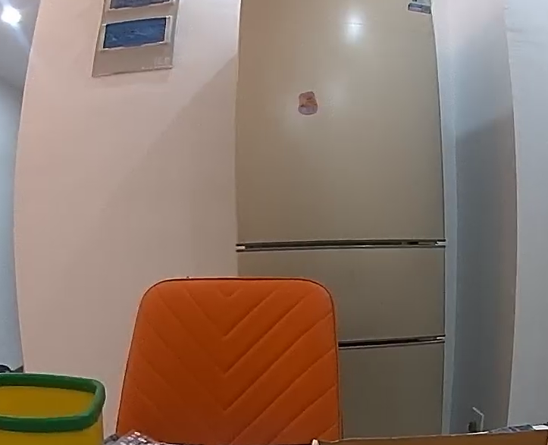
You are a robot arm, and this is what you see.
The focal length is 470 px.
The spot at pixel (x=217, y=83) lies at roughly 1660mm from the camera.
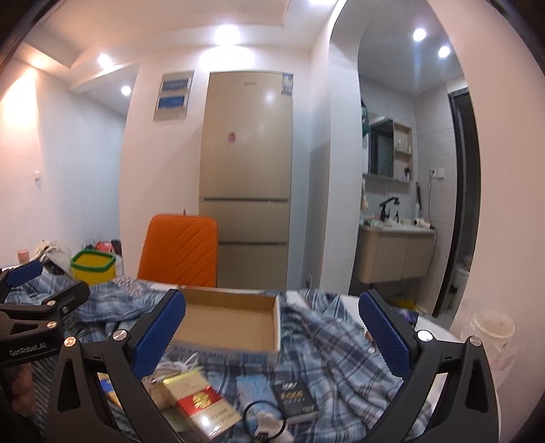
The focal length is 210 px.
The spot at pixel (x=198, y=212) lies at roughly 1619mm from the camera.
